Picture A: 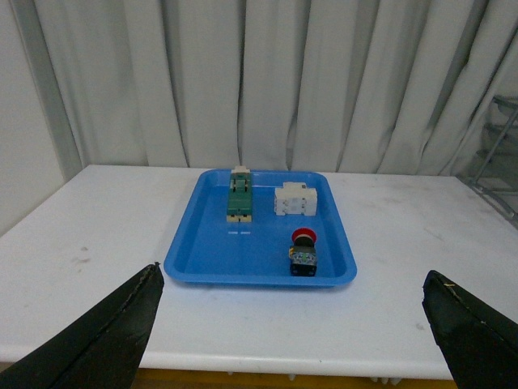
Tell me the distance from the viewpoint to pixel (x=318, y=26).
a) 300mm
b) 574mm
b
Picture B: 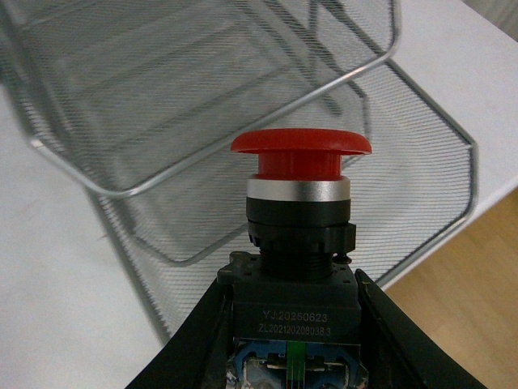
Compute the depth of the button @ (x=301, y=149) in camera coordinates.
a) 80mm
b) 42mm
a
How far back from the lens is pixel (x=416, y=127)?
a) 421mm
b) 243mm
b
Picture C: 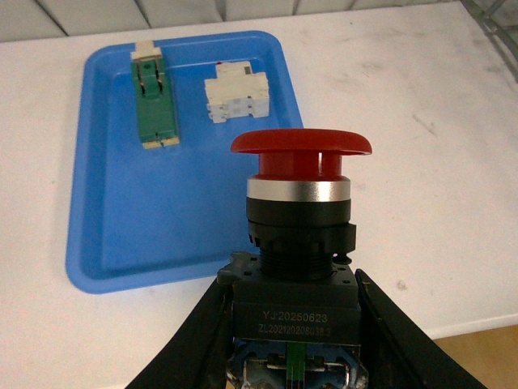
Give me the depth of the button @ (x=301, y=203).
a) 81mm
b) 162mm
a
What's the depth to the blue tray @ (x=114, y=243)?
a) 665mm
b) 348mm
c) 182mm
b
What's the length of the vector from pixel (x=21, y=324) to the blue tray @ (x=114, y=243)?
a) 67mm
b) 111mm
b
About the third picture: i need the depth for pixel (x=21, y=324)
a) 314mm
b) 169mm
a
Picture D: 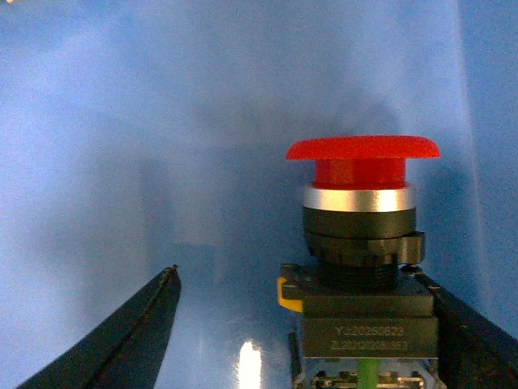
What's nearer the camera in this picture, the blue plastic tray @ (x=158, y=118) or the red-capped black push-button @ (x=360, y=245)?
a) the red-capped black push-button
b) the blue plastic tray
a
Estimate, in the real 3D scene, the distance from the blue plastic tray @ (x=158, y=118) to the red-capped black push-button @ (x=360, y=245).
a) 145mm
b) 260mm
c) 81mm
c
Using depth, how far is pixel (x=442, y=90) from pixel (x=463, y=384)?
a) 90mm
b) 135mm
a
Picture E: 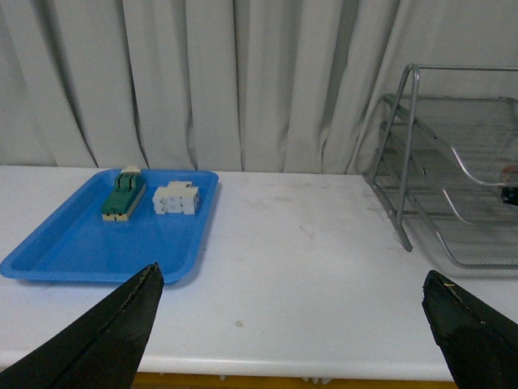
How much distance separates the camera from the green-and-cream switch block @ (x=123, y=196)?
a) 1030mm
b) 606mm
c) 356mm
b
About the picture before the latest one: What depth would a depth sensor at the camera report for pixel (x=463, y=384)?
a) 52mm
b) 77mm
b
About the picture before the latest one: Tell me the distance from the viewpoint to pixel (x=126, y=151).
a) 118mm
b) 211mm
a
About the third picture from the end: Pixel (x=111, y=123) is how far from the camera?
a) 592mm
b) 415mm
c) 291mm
b
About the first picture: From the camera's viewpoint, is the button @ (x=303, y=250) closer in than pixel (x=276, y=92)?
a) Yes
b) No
a
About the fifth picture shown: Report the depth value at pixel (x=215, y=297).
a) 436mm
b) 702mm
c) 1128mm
a
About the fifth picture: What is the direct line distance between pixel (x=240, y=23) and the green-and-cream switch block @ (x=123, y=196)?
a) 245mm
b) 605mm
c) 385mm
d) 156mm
c
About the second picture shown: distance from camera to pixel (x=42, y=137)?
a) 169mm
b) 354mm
a
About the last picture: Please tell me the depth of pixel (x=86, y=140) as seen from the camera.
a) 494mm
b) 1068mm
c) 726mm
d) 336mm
c
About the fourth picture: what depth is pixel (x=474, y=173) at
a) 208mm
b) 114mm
b
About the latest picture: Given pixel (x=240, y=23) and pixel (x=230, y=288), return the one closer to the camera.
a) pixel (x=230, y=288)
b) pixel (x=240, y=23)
a
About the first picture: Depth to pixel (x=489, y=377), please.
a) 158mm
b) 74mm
b
